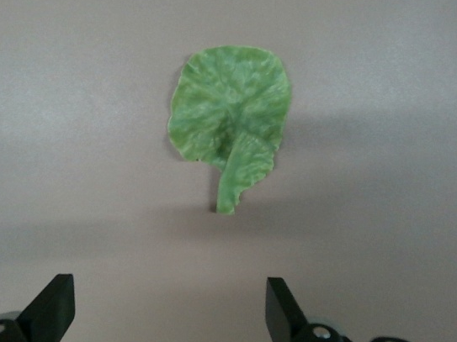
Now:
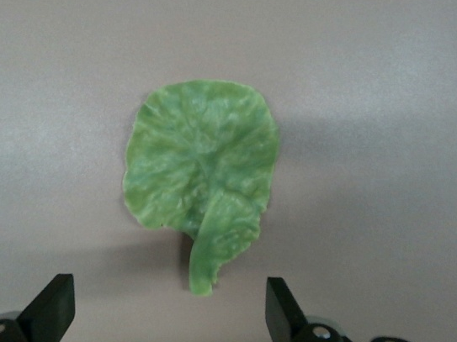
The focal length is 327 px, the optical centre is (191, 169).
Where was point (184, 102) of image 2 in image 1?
[218, 63]
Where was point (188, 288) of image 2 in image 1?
[215, 210]
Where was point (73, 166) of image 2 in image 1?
[129, 111]
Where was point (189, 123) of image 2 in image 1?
[222, 79]
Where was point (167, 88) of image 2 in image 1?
[206, 51]
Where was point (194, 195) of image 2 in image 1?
[223, 136]
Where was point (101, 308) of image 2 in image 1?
[147, 224]
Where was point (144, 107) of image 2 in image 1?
[187, 65]
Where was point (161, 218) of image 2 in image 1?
[197, 153]
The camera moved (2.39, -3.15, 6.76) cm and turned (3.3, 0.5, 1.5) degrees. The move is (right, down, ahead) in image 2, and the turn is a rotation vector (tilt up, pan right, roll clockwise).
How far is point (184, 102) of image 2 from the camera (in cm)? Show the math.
Match in image 1: (218, 63)
Lens distortion: small
Corrected for the turn = (218, 63) rotated by (-3.3, -0.5, -1.5) degrees = (212, 83)
Parallax in x = 212 - 184 = 28 px
Pixels from centre = 212 - 191 = 21 px
Depth = (focal length × move right - pixels from centre × move ahead) / parallax = (327 × 2.39 - 21 × 6.76) / 28 = (781.53 - 141.96) / 28 = 639.57 / 28 = 22.8 cm
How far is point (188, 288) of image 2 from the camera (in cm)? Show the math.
Match in image 1: (215, 210)
Lens distortion: small
Corrected for the turn = (215, 210) rotated by (-3.3, -0.5, -1.5) degrees = (214, 229)
Parallax in y = 229 - 288 = -59 px
Pixels from centre = 229 - 169 = 60 px
Depth = (focal length × move down - pixels from centre × move ahead) / parallax = (327 × (-3.15) - 60 × 6.76) / (-59) = (-1030.05 - 405.6) / (-59) = -1435.65 / (-59) = 24.3 cm
